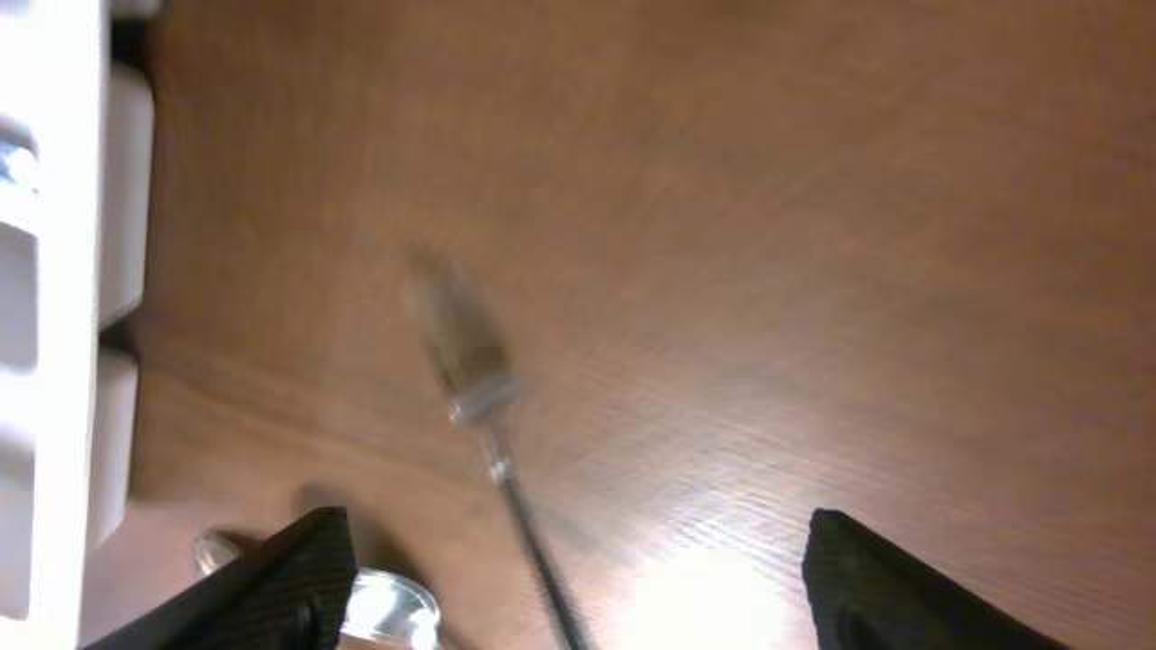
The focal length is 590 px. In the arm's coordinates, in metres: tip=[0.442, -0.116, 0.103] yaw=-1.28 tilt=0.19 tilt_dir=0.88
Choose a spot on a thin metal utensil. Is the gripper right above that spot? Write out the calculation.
Thin metal utensil: pixel (459, 333)
Spot straight below the gripper: (608, 342)
Error right in the picture ≈ -0.052 m
Error up in the picture ≈ 0.001 m
Picture right, in the arm's axes = (cos(yaw), sin(yaw)) = (cos(-1.28), sin(-1.28)) = (0.287, -0.958)
Picture up, in the arm's axes = (-sin(yaw), cos(yaw)) = (0.958, 0.287)
Move = error right × picture right + error up × picture up = -0.052 × (0.287, -0.958) + 0.001 × (0.958, 0.287) = (-0.014, 0.050) m
Target = tip + move = (0.442, -0.116) + (-0.014, 0.050) = (0.428, -0.066) m
Distance to move = √((-0.014)² + 0.050²) = 0.052 m
Lined up (within 0.02 m)? 0.052 ≥ 0.02, so no
